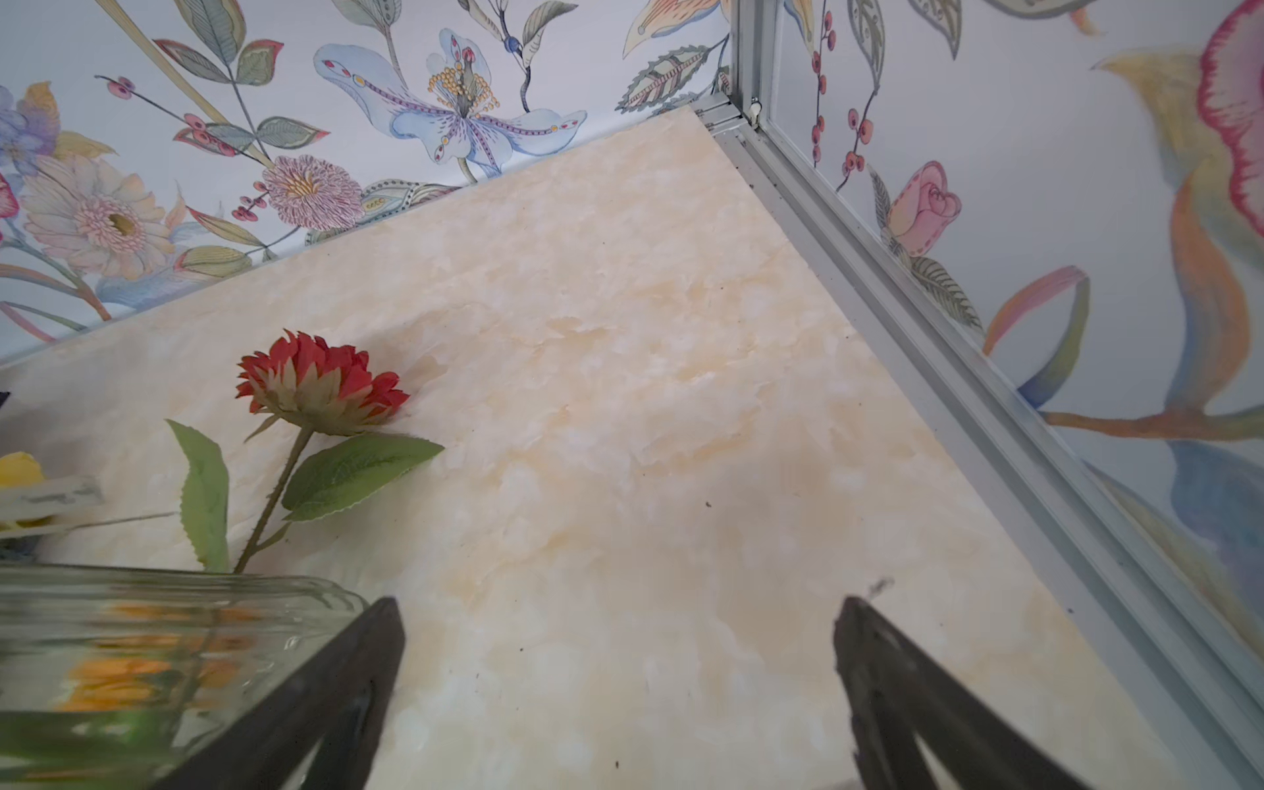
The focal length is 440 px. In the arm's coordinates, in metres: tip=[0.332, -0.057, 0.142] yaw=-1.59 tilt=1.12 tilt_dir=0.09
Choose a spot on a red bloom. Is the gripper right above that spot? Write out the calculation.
Red bloom: at (309, 382)
Going straight down, the gripper lands at: (679, 685)
Error right in the image ≈ -0.203 m
Error up in the image ≈ 0.137 m
Image right, in the arm's axes = (cos(yaw), sin(yaw)) = (cos(-1.59), sin(-1.59)) = (-0.019, -1.000)
Image up, in the arm's axes = (-sin(yaw), cos(yaw)) = (1.000, -0.019)
Move = error right × image right + error up × image up = -0.203 × (-0.019, -1.000) + 0.137 × (1.000, -0.019) = (0.141, 0.200) m
New position = tip + move = (0.332, -0.057) + (0.141, 0.200) = (0.473, 0.143) m
Length of the move = √(0.141² + 0.200²) = 0.245 m
Lined up (within 0.02 m)? 0.245 ≥ 0.02, so no
